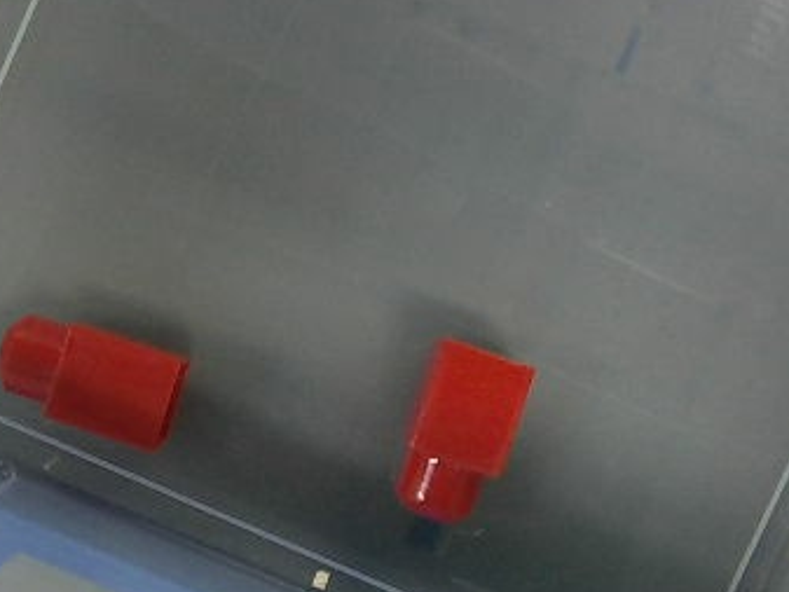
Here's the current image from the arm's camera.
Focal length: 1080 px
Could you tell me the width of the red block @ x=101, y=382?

1.2 inches

